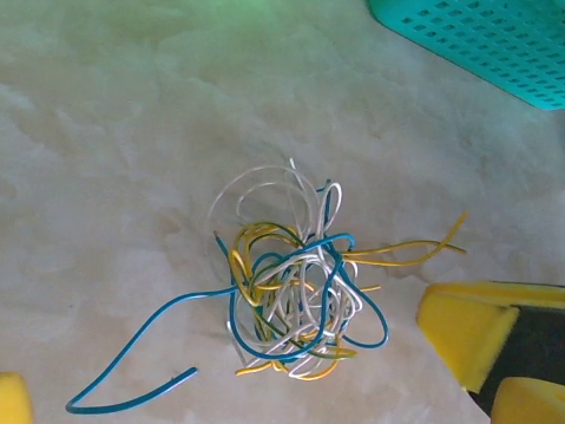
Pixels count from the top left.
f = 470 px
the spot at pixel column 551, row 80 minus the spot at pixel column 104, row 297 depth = 5.7 inches
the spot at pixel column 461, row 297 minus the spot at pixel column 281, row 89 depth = -3.1 inches
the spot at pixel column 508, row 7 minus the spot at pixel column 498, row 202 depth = -3.4 inches
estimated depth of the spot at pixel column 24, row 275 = 6.9 inches
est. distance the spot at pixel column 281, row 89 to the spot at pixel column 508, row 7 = 5.1 inches
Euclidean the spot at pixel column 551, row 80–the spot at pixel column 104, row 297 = 12.7 inches
